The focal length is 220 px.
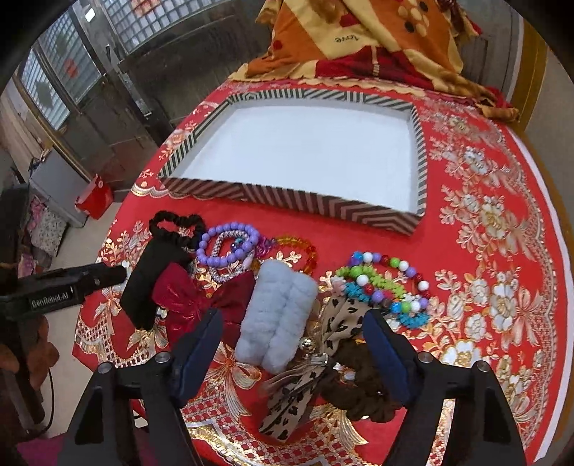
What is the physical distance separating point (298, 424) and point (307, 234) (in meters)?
0.176

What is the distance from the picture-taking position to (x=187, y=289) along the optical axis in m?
0.192

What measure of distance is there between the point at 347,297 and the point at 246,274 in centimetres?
8.7

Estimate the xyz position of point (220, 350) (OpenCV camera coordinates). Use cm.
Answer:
(-6.4, 8.9, 18.5)

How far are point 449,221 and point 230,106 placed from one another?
41.1 cm

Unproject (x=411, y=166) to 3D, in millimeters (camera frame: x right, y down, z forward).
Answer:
(151, -109, 228)

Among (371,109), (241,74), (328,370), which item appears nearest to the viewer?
(328,370)

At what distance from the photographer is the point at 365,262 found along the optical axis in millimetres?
189

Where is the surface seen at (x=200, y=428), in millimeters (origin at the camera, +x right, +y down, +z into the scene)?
(-87, 169, 152)

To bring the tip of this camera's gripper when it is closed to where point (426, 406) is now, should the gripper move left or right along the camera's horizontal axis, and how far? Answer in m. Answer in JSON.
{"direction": "right", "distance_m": 0.042}

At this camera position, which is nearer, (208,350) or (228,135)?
(208,350)

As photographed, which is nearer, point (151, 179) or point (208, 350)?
point (208, 350)

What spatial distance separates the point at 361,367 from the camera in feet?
0.471

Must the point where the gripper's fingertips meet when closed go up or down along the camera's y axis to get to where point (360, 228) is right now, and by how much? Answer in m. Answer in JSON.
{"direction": "up", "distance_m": 0.062}

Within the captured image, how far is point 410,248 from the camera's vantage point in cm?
19.3

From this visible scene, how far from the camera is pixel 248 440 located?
0.144 meters

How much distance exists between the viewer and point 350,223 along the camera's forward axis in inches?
8.49

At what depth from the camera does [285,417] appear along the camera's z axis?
12.3cm

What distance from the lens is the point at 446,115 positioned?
0.277m

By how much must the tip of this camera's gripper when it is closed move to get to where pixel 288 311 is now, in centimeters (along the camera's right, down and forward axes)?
(-0.2, 0.4, 2.6)

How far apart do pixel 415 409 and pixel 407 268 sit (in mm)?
152

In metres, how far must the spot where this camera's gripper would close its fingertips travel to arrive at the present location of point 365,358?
0.072

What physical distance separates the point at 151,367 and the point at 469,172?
0.375 meters

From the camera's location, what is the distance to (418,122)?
21.7 cm

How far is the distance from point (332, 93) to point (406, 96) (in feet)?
0.596

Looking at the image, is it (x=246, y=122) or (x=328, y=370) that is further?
(x=246, y=122)

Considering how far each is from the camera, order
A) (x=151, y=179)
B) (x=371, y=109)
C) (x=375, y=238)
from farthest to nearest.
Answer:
(x=151, y=179) → (x=371, y=109) → (x=375, y=238)
